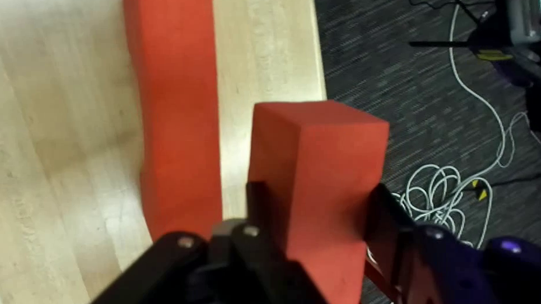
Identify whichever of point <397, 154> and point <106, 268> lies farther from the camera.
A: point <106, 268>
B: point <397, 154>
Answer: B
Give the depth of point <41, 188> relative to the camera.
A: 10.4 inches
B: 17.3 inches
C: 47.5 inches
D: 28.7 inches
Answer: A
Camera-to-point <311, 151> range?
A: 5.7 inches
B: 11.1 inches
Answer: A
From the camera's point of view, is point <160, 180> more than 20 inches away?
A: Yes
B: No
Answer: B
